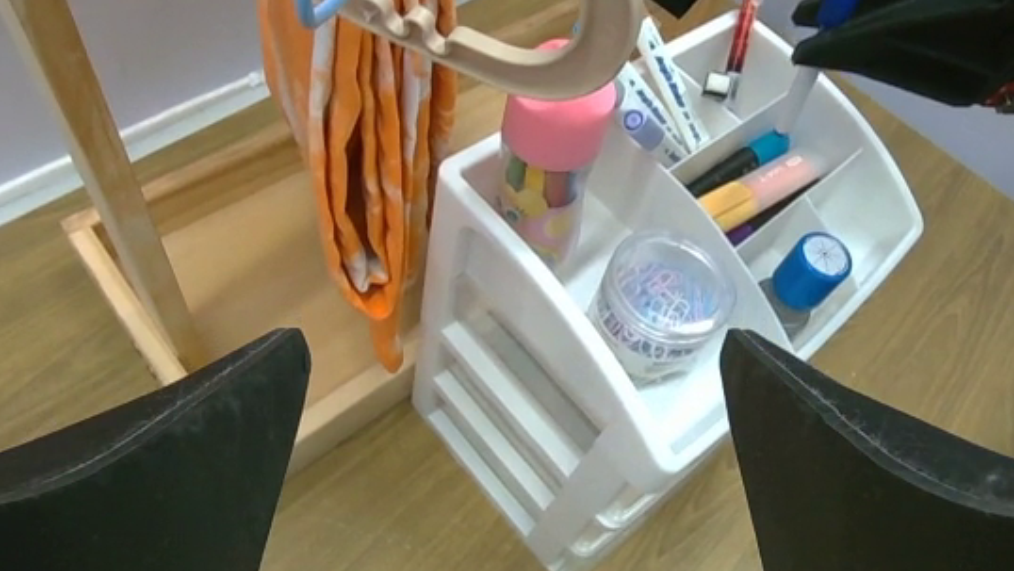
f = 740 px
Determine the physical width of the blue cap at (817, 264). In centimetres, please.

2.6 centimetres

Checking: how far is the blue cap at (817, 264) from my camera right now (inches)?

13.4 inches

